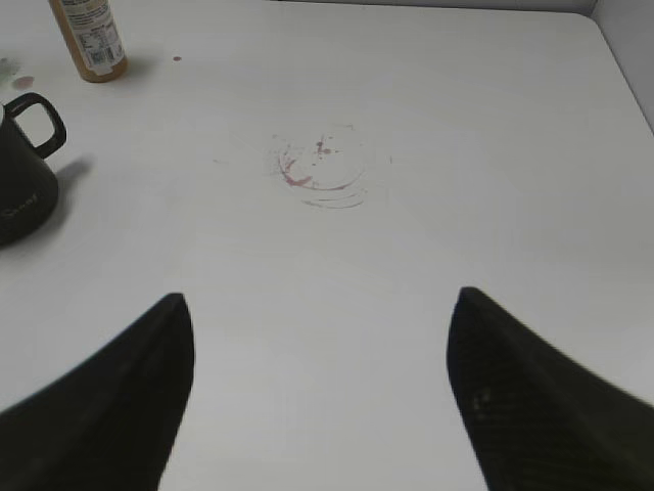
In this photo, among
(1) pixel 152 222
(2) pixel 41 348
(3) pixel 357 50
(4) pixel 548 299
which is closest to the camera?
(2) pixel 41 348

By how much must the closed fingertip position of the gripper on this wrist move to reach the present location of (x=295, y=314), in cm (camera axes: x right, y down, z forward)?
(-2.3, 3.7, 23.8)

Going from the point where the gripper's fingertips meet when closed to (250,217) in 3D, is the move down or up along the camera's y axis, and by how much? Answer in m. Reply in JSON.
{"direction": "up", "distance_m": 0.033}

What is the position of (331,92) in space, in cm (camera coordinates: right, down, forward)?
(0.3, -13.9, 52.2)

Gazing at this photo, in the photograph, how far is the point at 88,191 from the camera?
0.431 metres

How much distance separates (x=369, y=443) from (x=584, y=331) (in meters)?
0.170

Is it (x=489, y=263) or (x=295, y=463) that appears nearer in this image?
(x=295, y=463)

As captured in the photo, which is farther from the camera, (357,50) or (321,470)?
(357,50)

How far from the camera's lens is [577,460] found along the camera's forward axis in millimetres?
68

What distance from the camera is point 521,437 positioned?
0.280ft

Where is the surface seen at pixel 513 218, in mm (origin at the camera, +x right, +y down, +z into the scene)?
(152, -7, 416)

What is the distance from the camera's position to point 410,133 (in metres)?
0.482

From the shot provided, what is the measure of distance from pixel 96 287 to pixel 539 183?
37.0 cm

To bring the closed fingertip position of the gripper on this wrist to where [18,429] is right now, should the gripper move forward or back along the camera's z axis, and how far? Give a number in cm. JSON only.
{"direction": "back", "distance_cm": 5.3}

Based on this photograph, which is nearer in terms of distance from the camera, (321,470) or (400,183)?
(321,470)

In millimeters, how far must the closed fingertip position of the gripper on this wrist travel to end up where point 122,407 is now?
51

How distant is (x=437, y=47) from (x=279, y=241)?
323 mm

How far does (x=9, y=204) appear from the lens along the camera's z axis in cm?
37.1

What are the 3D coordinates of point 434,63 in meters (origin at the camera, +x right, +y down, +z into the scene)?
(0.116, -0.179, 0.554)

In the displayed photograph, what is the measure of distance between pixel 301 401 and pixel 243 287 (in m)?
0.096

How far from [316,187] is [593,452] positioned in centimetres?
38.0

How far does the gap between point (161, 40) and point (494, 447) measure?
588mm

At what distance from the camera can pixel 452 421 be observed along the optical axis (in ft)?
1.029

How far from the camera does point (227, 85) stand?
526 mm

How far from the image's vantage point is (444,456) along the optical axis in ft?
0.988

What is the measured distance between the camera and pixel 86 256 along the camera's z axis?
39.0 cm

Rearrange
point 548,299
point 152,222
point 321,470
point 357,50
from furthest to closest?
point 357,50
point 152,222
point 548,299
point 321,470
